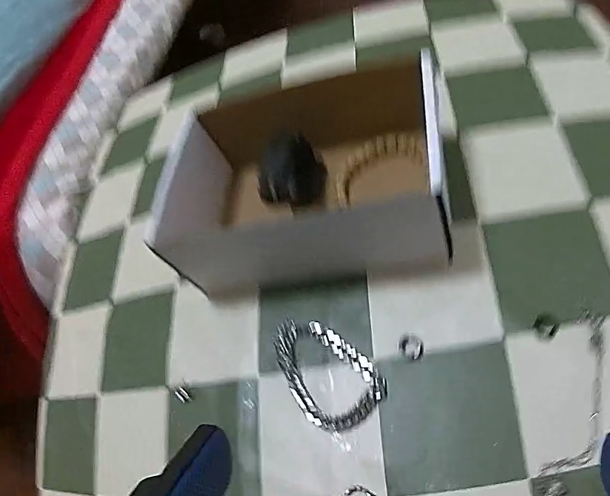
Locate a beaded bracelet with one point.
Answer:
(378,157)

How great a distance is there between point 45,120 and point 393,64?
0.531 m

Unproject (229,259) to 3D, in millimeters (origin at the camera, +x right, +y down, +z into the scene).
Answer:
(-48, 7, 289)

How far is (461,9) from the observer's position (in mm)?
415

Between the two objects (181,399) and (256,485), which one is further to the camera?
(181,399)

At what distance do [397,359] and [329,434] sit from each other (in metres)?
0.060

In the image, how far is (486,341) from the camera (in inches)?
9.46

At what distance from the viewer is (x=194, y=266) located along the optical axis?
0.981ft

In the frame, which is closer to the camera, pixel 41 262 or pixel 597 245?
pixel 597 245

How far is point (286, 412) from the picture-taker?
0.266 metres

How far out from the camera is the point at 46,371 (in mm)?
376

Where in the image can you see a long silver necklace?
(597, 341)

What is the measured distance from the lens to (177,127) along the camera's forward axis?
0.473m

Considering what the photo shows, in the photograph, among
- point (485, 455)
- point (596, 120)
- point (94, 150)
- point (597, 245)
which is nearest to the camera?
point (485, 455)

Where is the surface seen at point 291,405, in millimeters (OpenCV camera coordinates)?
(-10, 95, 267)

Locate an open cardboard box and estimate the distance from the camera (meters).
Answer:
(301, 235), 0.260 meters

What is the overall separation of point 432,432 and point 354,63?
0.339 m

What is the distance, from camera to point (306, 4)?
1468 millimetres

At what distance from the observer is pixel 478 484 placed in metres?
0.202

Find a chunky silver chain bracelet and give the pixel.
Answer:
[330,375]

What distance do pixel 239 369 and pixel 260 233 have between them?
0.313 ft
